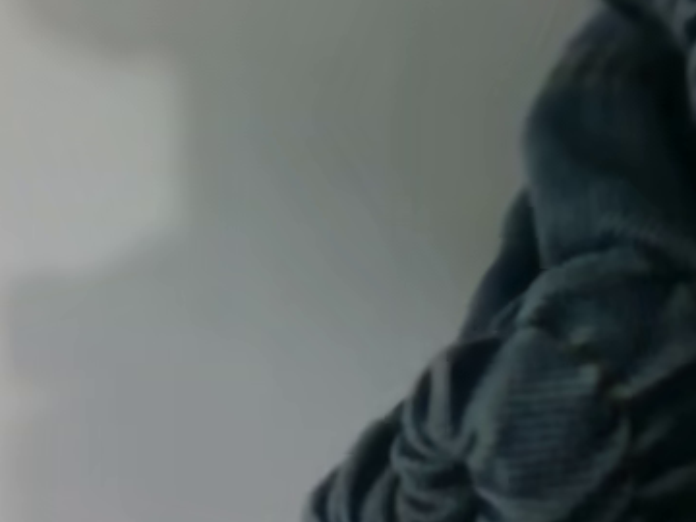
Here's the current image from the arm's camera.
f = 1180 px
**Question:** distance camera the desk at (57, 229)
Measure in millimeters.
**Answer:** 270

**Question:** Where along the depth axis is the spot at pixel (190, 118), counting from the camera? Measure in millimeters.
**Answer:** 271

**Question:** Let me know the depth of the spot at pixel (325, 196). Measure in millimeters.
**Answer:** 276

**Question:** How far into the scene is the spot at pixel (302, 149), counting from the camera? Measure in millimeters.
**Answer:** 274

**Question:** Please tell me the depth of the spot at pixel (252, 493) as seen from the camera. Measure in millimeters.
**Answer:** 281

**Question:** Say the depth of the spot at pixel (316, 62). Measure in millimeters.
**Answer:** 273

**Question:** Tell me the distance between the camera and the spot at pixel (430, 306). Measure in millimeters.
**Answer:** 282

